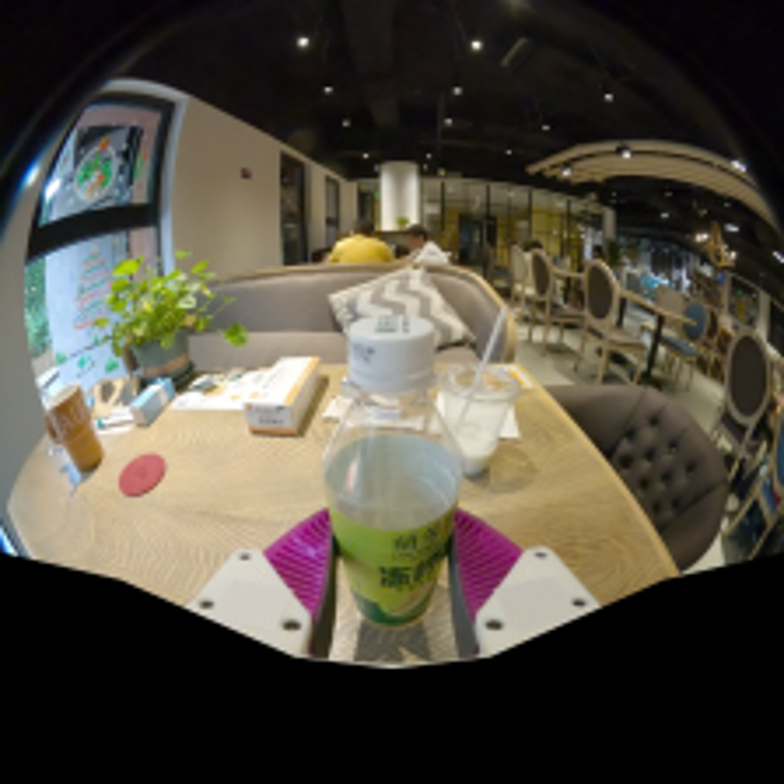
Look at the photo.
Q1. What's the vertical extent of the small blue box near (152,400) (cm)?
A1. Approx. 4.0 cm.

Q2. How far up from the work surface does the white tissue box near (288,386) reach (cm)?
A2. Approx. 5.1 cm.

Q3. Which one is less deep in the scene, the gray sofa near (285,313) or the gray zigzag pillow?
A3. The gray zigzag pillow.

